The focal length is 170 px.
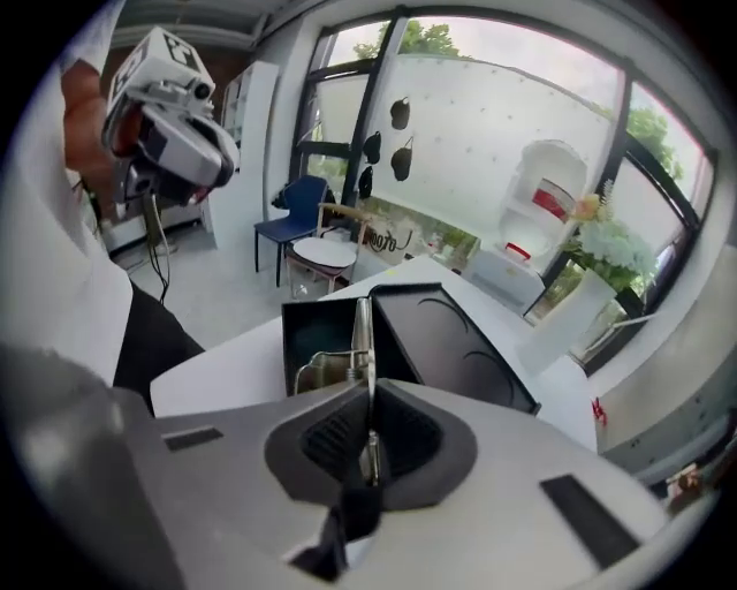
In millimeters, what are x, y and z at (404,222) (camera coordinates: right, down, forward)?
(268, -587, 1396)

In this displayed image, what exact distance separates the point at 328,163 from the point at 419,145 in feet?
3.223

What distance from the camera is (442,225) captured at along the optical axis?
4.068ft

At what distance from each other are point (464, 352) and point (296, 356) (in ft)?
0.721

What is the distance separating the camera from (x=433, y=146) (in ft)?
3.242

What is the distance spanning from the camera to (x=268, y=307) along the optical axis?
115.0 cm

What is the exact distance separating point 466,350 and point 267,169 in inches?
92.14

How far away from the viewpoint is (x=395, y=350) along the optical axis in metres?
0.191

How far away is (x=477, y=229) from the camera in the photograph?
3.584ft

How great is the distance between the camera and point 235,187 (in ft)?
4.527

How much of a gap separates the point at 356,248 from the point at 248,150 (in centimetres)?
163.6

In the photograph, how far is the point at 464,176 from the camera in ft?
3.207

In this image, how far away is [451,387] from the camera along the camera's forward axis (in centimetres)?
15.8

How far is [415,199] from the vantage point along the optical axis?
1.249 metres

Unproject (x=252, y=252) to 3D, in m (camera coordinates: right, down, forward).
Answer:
(-1.275, -0.416, 1.597)

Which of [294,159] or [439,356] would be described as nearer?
[439,356]

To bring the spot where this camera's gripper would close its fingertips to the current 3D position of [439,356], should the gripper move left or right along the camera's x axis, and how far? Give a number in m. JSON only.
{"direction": "right", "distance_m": 0.084}

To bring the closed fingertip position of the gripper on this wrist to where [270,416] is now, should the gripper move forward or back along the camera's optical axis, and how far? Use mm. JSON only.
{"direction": "back", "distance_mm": 53}

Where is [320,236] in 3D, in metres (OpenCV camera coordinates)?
(-0.454, -0.480, 1.426)

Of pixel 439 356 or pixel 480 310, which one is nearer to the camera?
pixel 439 356

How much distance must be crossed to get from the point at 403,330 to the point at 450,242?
4.229ft

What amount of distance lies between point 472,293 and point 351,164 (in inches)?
58.04

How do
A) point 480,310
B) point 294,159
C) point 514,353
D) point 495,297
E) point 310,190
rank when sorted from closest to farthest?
1. point 514,353
2. point 480,310
3. point 495,297
4. point 310,190
5. point 294,159

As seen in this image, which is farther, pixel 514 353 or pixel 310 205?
pixel 310 205

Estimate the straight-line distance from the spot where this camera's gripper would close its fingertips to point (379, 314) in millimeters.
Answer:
121

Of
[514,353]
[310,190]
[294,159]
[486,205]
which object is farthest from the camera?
[294,159]

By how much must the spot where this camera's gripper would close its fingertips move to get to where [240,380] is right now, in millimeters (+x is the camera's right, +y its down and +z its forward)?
(-154, 54, 59)
